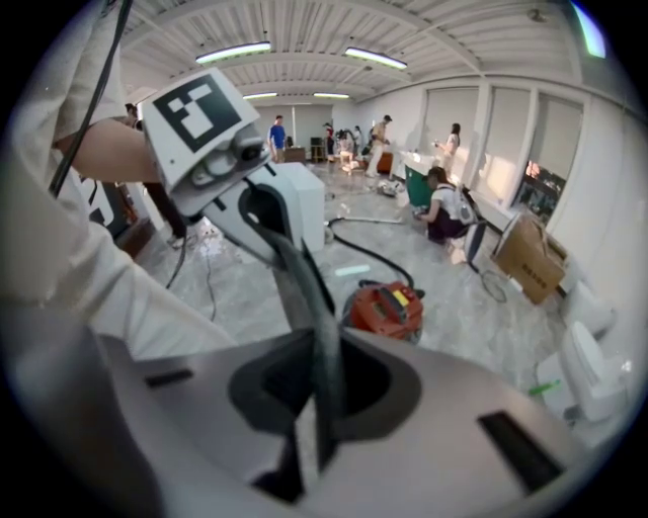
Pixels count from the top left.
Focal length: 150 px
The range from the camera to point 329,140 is 15.9 ft.
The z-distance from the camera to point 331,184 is 10.0 ft.
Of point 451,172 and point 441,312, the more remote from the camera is point 451,172.
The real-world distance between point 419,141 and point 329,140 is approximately 10.6 ft.
